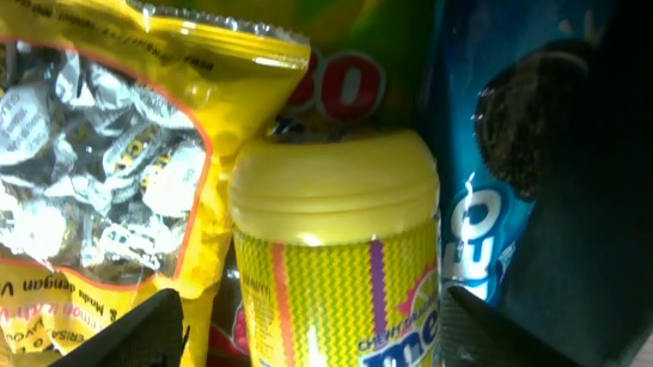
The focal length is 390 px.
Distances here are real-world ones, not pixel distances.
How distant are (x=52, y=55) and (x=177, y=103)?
39 mm

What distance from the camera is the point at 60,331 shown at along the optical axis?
0.432ft

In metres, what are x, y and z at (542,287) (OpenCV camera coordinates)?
(0.064, 0.031, 0.118)

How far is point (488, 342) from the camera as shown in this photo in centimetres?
7.3

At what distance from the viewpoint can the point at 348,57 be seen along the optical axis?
129 mm

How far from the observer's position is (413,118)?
0.394ft

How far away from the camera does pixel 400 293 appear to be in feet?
0.290

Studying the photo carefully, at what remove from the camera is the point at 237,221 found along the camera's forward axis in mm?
93

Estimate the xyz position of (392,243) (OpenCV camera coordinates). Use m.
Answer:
(0.014, 0.013, 0.086)

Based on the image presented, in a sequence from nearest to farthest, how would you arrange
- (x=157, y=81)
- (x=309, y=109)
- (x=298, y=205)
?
1. (x=298, y=205)
2. (x=157, y=81)
3. (x=309, y=109)

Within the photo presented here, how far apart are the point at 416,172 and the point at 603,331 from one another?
63 millimetres

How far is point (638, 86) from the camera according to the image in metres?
0.091

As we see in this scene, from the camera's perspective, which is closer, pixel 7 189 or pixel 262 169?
pixel 262 169

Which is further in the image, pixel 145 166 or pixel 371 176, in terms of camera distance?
pixel 145 166

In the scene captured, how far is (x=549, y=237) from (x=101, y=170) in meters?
0.132

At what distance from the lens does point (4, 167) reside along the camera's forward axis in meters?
0.109

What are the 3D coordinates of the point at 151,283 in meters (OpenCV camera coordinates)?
(-0.058, 0.033, 0.125)

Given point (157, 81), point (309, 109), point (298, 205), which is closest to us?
point (298, 205)

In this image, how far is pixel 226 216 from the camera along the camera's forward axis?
116mm

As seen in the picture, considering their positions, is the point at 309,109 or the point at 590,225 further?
the point at 309,109

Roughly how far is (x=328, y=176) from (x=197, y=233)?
5.4 centimetres

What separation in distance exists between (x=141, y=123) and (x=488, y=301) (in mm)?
119

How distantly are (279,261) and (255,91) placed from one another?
48 mm
